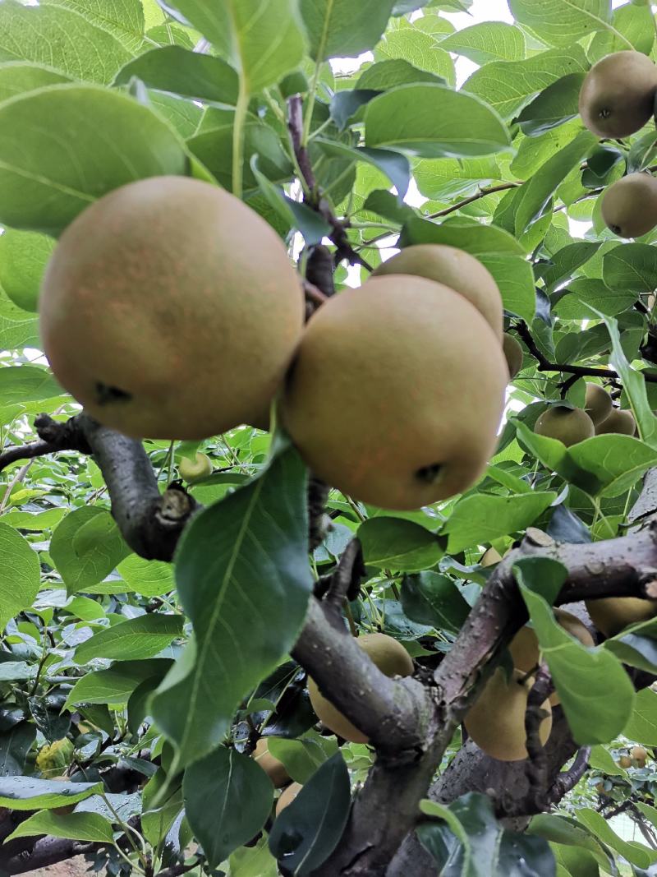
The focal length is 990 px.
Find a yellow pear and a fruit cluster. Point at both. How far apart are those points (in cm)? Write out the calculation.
Yellow pear: pixel (171, 311), depth ≈ 29.3 cm
Fruit cluster: pixel (244, 342), depth ≈ 30.2 cm
Difference across the image ≈ 2.2 cm
Depth difference = 30.2 − 29.3 = 0.9 cm
Straight-line distance = √(difference across the image² + depth difference²) = √(2.2² + 0.9²) = 2.4 cm
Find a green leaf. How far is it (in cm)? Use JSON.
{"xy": [236, 596], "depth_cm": 34.7}
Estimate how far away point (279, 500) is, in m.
0.348
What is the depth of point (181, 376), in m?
0.298
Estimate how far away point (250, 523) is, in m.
0.353
